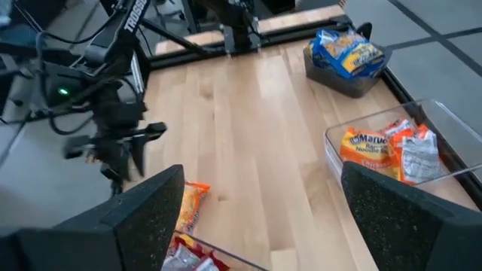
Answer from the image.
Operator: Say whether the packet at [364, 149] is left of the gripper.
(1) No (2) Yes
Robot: (1)
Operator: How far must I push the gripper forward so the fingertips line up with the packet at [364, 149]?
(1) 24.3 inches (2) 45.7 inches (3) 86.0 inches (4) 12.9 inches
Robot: (4)
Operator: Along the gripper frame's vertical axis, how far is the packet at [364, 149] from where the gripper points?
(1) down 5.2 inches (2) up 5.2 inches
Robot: (1)
